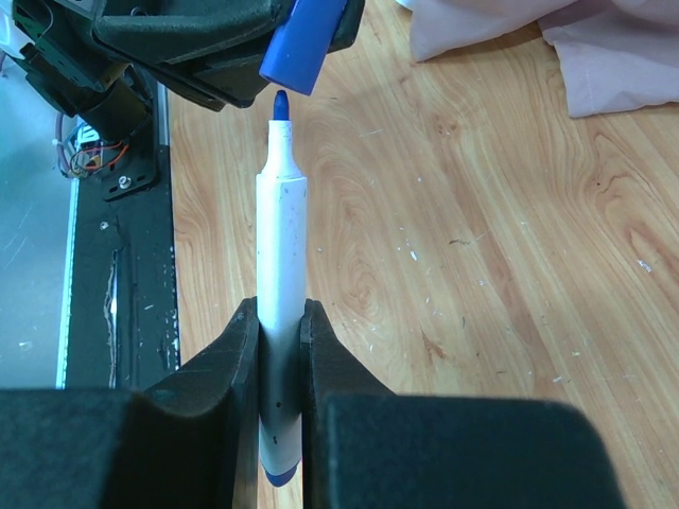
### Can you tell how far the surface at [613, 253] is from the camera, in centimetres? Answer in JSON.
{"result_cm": 32.6}

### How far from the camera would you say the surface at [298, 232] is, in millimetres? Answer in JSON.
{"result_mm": 110}

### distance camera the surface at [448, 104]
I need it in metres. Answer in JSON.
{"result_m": 0.415}

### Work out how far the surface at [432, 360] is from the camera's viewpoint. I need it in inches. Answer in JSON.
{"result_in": 12.9}

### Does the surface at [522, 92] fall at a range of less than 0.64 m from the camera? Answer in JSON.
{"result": true}

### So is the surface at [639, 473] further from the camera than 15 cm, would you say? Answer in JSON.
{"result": true}

